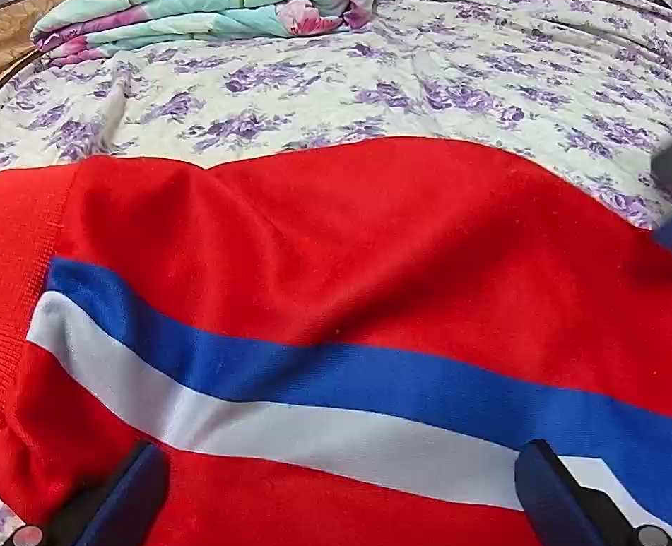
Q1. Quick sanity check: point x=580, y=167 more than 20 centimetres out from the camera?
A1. yes

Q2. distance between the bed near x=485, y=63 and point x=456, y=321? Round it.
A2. 41 centimetres

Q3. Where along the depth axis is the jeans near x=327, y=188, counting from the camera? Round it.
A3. not visible

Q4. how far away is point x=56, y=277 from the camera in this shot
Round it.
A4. 10 centimetres

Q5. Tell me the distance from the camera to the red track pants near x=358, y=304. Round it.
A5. 12 centimetres

